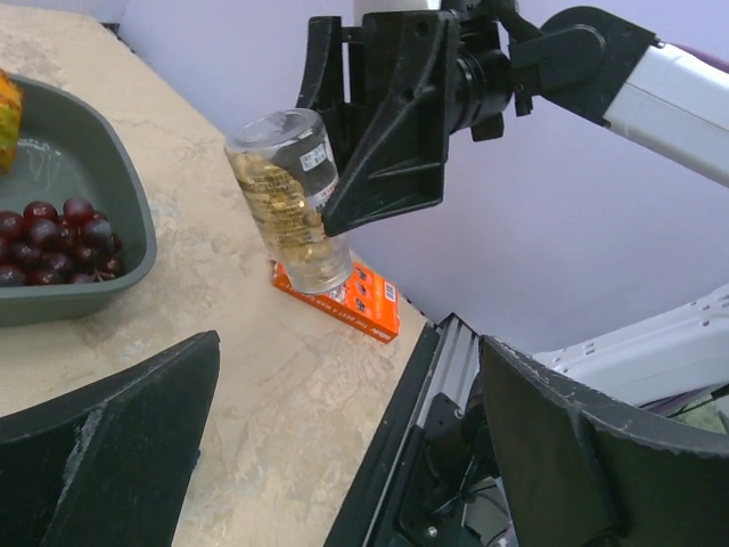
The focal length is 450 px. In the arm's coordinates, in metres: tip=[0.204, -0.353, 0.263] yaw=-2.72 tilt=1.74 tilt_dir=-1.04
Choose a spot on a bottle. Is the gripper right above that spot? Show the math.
Bottle: pixel (291, 199)
Where the gripper would land: below the image
Offset right in the image ≈ -0.030 m
Offset up in the image ≈ 0.092 m
Image right, in the arm's axes = (cos(yaw), sin(yaw)) = (cos(-2.72), sin(-2.72)) = (-0.912, -0.409)
Image up, in the arm's axes = (-sin(yaw), cos(yaw)) = (0.409, -0.912)
Move = offset right × image right + offset up × image up = -0.030 × (-0.912, -0.409) + 0.092 × (0.409, -0.912) = (0.065, -0.072) m
New position = tip + move = (0.204, -0.353) + (0.065, -0.072) = (0.269, -0.425) m
Length of the move = √(0.065² + (-0.072)²) = 0.097 m
Lined up (within 0.02 m)? 0.097 ≥ 0.02, so no
